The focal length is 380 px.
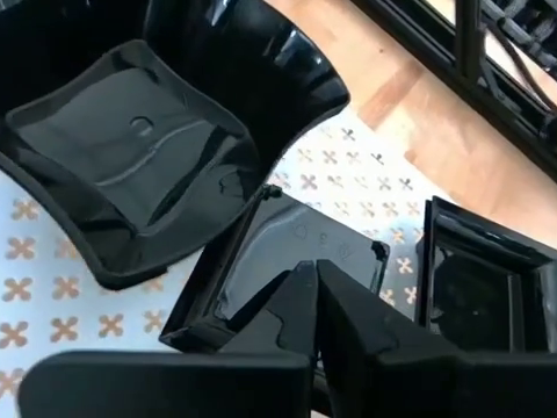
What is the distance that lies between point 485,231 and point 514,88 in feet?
0.739

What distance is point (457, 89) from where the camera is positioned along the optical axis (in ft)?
1.277

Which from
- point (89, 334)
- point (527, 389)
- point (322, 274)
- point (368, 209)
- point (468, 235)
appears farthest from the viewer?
point (368, 209)

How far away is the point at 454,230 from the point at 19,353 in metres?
0.278

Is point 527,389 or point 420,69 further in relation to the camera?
point 420,69

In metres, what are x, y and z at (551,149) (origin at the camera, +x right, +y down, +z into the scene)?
(0.286, -0.063, 0.392)

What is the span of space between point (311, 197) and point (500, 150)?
0.231 metres

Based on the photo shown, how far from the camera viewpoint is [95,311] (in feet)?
0.688

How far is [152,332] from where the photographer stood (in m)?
0.215

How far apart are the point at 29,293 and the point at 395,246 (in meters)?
0.245

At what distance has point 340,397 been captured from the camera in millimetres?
78

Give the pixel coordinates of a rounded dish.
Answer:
[135,152]

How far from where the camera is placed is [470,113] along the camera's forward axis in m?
0.387

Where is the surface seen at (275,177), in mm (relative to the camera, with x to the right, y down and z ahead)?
(-2, -24, 279)

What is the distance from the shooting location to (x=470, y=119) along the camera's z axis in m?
0.383

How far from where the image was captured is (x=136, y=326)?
8.41 inches

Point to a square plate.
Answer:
(284, 233)

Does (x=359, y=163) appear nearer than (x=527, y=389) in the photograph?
No

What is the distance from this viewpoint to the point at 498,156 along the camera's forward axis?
1.237 ft
